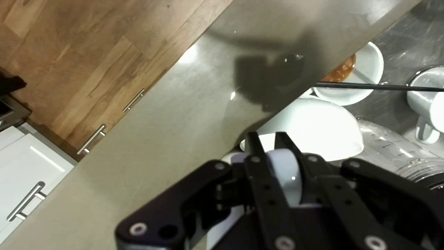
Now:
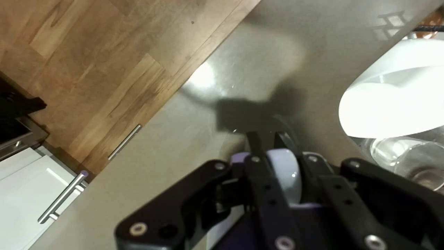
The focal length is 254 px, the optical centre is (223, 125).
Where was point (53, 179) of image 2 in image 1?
[36, 156]
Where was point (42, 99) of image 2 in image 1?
[22, 78]
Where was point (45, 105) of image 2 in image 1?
[25, 83]
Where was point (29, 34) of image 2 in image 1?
[2, 12]
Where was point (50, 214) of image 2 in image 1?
[16, 213]
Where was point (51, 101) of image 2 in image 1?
[31, 80]
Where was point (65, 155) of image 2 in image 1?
[48, 131]
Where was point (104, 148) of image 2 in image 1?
[86, 127]
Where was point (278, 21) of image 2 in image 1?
[158, 110]
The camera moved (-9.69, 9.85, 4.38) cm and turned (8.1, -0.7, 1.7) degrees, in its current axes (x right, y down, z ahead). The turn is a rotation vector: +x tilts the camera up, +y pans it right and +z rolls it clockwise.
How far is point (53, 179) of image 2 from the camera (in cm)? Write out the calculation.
Same point in image 1: (36, 156)
Lens distortion: small
Without the rotation = (36, 156) rotated by (-8.1, 0.7, -1.7) degrees = (37, 199)
Parallax in y = 199 - 179 = 20 px
Pixels from centre = 199 - 125 = 74 px
Depth = (focal length * move down - pixels from centre * move ahead) / parallax = (254 * 9.85 - 74 * 4.38) / 20 = (2501.9 - 324.12) / 20 = 2177.78 / 20 = 108.9 cm
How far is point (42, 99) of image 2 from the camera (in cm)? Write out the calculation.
Same point in image 1: (22, 78)
Lens distortion: small
Without the rotation = (22, 78) rotated by (-8.1, 0.7, -1.7) degrees = (29, 120)
Parallax in y = 120 - 99 = 21 px
Pixels from centre = 120 - 125 = -5 px
Depth = (focal length * move down - pixels from centre * move ahead) / parallax = (254 * 9.85 - (-5) * 4.38) / 21 = (2501.9 - (-21.9)) / 21 = 2523.8 / 21 = 120.2 cm
